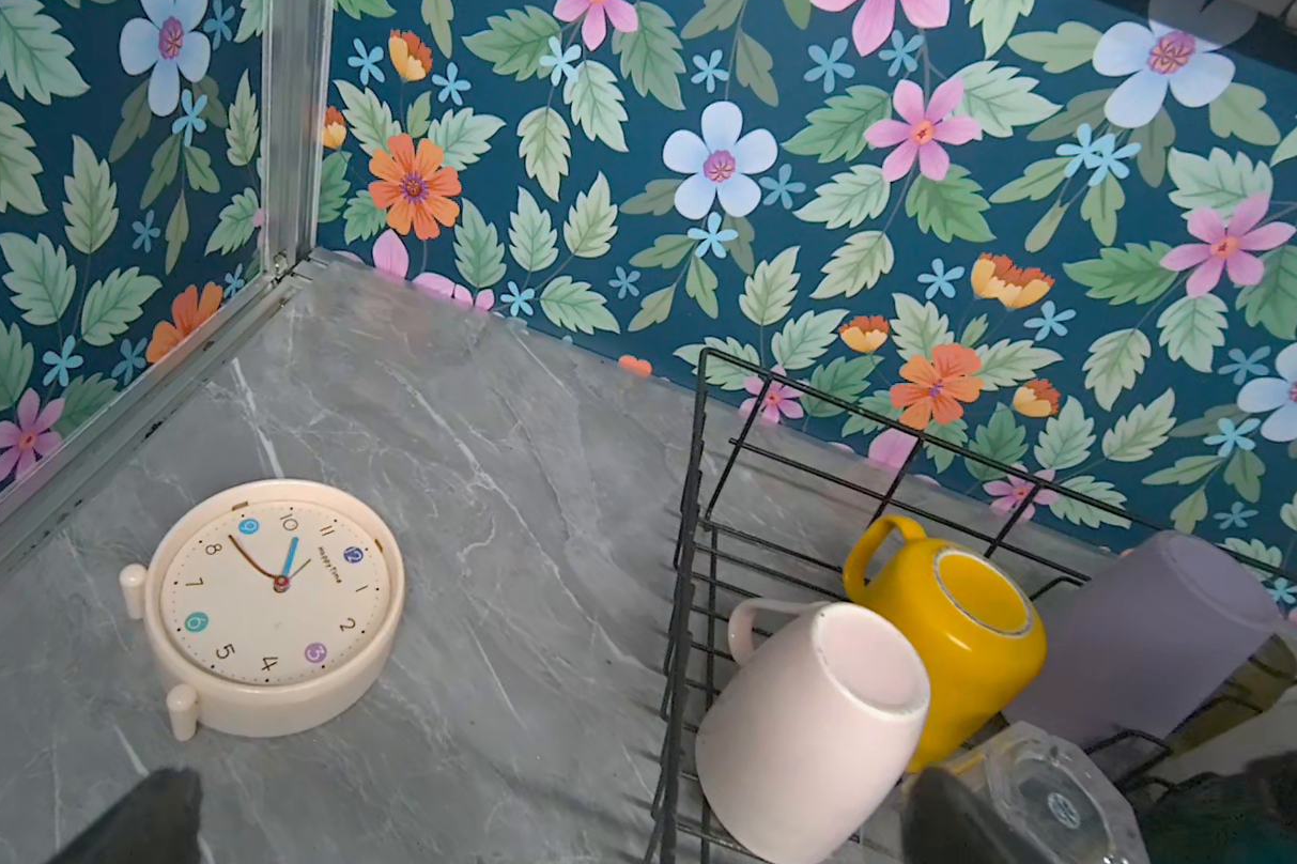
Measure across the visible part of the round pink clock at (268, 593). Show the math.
Real size ~ 13.1 cm
Edge pixels: (229, 487), (317, 725)
Apparent size = sqrt((317 - 229)**2 + (725 - 487)**2) = 254 px
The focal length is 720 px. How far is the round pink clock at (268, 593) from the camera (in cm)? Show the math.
Depth = focal length * real size / apparent size = 720 * 13.1 / 254 = 37.1 cm
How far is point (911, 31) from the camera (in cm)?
50.7
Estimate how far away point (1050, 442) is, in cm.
64.4
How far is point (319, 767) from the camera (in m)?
0.34
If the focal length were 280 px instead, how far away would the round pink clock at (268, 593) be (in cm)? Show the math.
Depth = focal length * real size / apparent size = 280 * 13.1 / 254 = 14.4 cm
